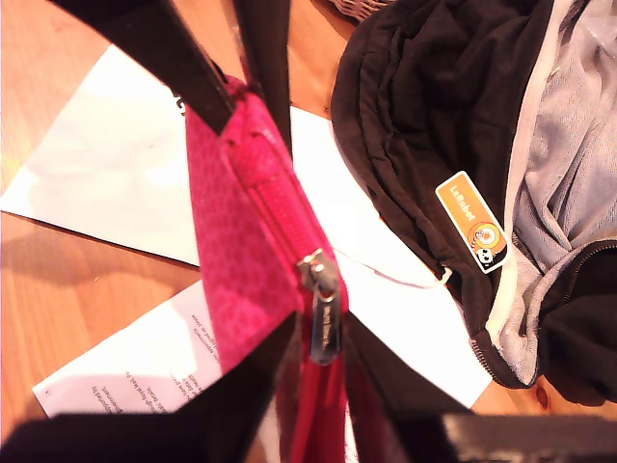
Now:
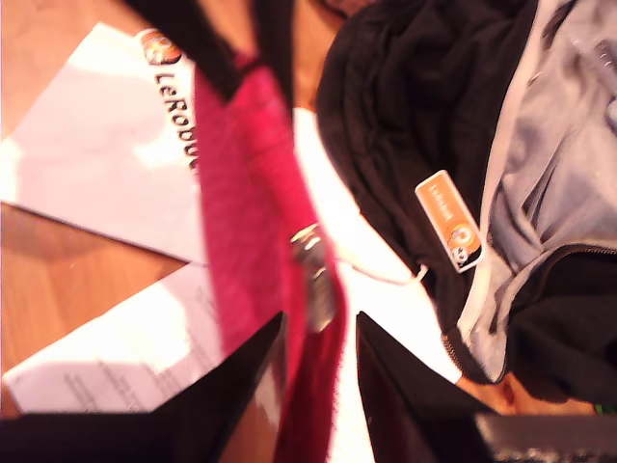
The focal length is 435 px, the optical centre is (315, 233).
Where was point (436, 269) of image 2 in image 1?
[461, 271]
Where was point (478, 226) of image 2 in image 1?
[502, 225]
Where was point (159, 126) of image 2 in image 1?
[177, 139]
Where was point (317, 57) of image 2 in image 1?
[330, 64]
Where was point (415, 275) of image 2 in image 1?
[439, 278]
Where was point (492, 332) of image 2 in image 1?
[522, 334]
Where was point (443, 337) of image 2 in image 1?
[472, 340]
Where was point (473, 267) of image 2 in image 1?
[499, 268]
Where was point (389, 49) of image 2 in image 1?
[403, 52]
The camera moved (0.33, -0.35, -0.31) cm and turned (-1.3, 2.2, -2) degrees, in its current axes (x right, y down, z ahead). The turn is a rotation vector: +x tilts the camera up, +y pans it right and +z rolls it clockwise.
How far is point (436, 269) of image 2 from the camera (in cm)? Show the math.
In image 1: (461, 271)
Lens distortion: small
Without the rotation = (461, 271) rotated by (1.3, -2.2, 2) degrees = (441, 265)
Parallax in x = 441 - 436 = 5 px, too small to triangulate
Estimated depth ~ 39.2 cm
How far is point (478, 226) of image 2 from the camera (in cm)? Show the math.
In image 1: (502, 225)
Lens distortion: small
Without the rotation = (502, 225) rotated by (1.3, -2.2, 2) degrees = (483, 221)
Parallax in x = 483 - 478 = 5 px, too small to triangulate
Estimated depth ~ 43.7 cm
